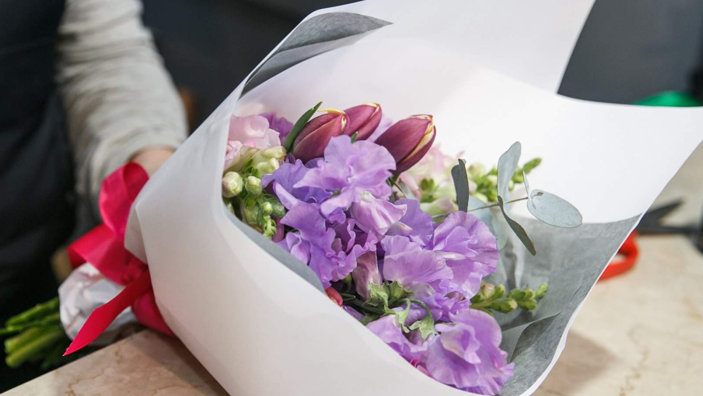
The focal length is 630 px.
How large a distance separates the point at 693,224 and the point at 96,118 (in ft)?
2.50

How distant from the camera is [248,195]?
389 mm

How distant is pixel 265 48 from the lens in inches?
76.6

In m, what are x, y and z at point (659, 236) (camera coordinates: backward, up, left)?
(-0.75, -0.05, -0.37)

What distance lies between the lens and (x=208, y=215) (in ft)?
1.14

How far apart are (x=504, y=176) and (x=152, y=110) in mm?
535

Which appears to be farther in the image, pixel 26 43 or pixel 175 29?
pixel 175 29

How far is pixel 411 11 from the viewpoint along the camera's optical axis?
1.37 ft

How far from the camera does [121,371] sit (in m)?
0.48

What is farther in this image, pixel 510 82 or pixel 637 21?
pixel 637 21

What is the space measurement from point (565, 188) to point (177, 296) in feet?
0.96

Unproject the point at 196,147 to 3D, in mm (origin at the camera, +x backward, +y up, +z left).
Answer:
(-372, 30, 91)

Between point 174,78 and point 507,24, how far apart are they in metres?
2.04

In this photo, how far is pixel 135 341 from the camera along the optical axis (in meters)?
0.52

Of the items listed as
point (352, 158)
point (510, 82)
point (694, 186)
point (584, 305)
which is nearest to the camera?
point (352, 158)

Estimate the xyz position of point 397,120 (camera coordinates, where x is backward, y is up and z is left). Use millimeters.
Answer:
(-484, 59, -36)

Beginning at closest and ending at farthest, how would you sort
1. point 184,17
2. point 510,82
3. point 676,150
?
1. point 676,150
2. point 510,82
3. point 184,17

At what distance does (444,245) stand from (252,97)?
0.16 metres

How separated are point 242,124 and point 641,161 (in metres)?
0.28

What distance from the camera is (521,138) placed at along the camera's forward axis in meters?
0.51

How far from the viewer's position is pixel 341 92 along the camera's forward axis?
463 millimetres

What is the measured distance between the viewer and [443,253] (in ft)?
1.24

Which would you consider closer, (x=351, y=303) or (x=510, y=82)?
(x=351, y=303)
